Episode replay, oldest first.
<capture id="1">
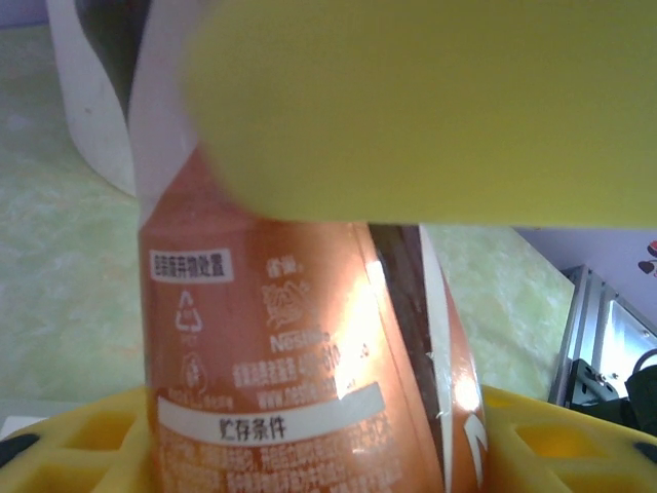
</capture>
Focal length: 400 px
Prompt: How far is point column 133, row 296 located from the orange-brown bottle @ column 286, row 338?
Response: 316 millimeters

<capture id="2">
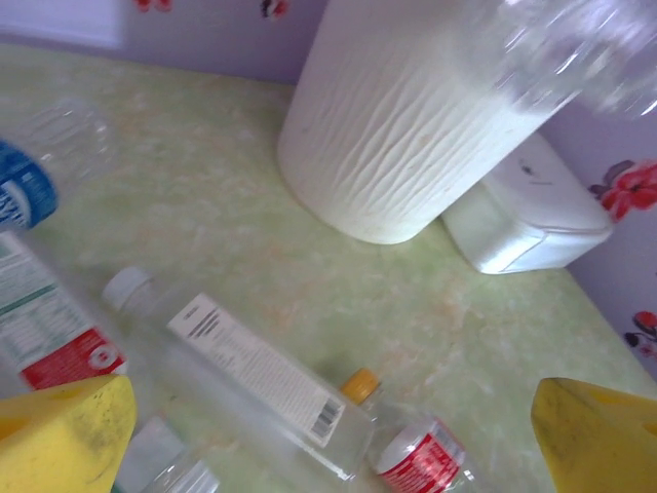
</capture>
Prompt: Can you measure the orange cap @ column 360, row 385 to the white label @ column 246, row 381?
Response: About 96 millimeters.

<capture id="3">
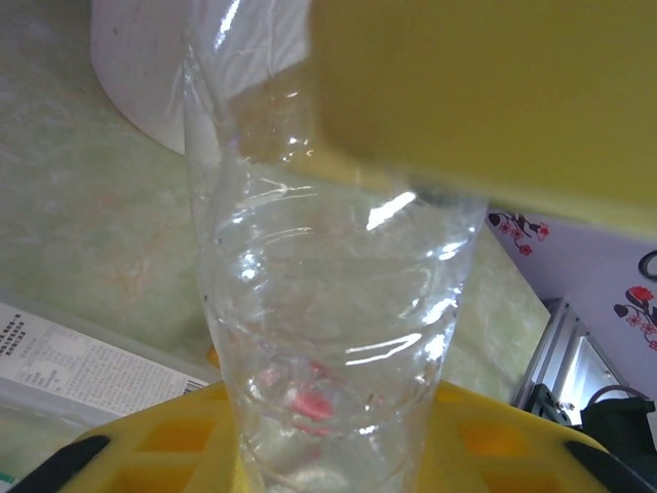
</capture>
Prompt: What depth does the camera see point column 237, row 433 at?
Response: 65 millimeters.

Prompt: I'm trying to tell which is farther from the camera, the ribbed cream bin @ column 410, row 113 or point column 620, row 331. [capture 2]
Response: Looks like point column 620, row 331.

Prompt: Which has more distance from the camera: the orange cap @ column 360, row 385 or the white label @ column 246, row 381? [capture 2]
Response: The orange cap is deeper.

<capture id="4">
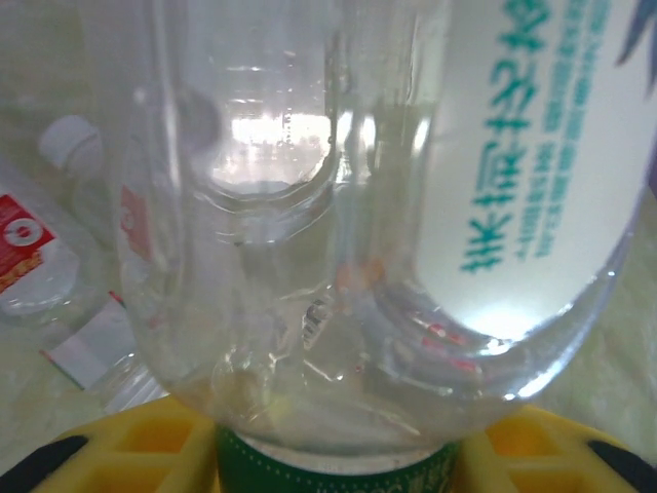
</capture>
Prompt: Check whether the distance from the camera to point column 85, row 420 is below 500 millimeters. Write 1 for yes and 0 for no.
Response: 1

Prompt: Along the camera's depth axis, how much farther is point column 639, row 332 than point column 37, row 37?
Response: Around 172 millimeters, I think.

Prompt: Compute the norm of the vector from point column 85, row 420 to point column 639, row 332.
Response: Straight line: 513 millimeters.

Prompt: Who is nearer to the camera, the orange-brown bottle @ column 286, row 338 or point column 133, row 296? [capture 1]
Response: That's the orange-brown bottle @ column 286, row 338.

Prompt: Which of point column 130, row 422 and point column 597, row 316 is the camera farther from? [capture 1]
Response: Point column 597, row 316 is the more distant one.

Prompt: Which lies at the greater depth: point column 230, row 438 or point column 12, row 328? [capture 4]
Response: Point column 12, row 328 is deeper.

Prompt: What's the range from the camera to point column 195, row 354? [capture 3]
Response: Close to 310 millimeters.

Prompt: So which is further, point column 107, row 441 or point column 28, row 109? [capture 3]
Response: point column 28, row 109

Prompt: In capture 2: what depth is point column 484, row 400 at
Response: About 408 millimeters from the camera.

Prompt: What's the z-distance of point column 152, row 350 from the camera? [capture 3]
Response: The depth is 246 millimeters.

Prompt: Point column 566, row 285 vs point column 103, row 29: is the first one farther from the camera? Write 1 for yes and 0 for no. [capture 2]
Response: 1

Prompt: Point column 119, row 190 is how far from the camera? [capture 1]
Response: I'd say 371 millimeters.

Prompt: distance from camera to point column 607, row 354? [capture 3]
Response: Point column 607, row 354 sits about 690 millimeters away.

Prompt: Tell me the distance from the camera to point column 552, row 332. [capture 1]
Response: Looks like 543 millimeters.

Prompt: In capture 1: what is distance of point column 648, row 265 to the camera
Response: Around 630 millimeters.

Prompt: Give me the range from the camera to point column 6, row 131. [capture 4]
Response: That's 236 millimeters.

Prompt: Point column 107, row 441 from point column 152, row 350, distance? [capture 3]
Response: About 204 millimeters.

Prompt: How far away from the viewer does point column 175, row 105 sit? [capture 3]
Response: Roughly 330 millimeters from the viewpoint.

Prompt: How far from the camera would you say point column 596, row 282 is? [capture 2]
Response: About 673 millimeters from the camera.

